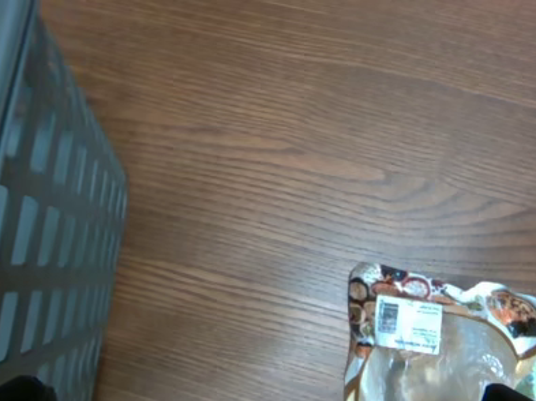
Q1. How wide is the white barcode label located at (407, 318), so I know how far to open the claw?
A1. Around 1.9 inches.

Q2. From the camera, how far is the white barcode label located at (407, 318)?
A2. Around 13.4 inches.

